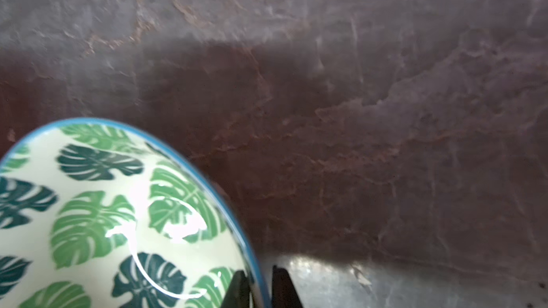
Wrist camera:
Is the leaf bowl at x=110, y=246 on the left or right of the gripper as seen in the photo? Left.
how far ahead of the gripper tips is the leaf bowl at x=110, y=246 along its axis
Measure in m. 0.035 meters.
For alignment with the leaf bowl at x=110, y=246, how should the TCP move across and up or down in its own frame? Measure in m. Left: 0.077 meters / down: 0.021 meters.
